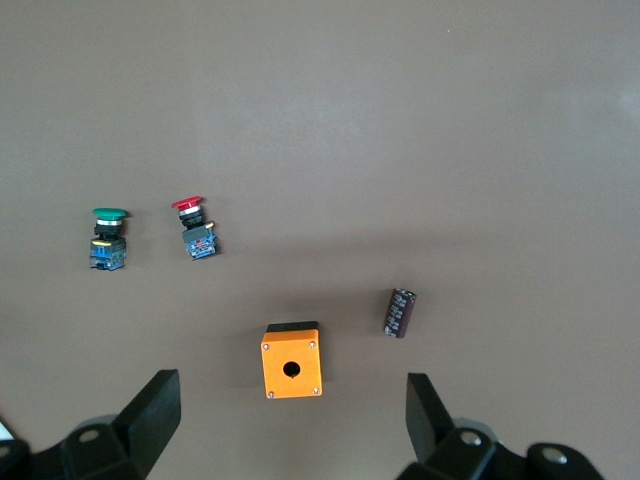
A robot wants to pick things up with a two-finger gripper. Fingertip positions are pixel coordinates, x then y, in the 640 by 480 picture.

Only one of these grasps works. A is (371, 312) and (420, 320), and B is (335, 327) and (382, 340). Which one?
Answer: A

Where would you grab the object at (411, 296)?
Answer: [[381, 306], [414, 314]]

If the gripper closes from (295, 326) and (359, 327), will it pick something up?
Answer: No

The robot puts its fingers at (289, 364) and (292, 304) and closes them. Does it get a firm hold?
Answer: No

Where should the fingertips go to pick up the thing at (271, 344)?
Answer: [[260, 360], [326, 356]]

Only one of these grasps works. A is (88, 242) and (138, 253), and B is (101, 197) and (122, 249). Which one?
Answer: A

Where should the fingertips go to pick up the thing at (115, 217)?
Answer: [[91, 222], [135, 266]]

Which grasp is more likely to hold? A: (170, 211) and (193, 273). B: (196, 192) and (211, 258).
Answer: B

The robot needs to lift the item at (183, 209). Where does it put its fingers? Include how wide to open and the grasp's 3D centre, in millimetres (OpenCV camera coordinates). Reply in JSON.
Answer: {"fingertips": [[180, 232], [222, 219]], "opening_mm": 60, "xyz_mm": [-162, -21, 516]}

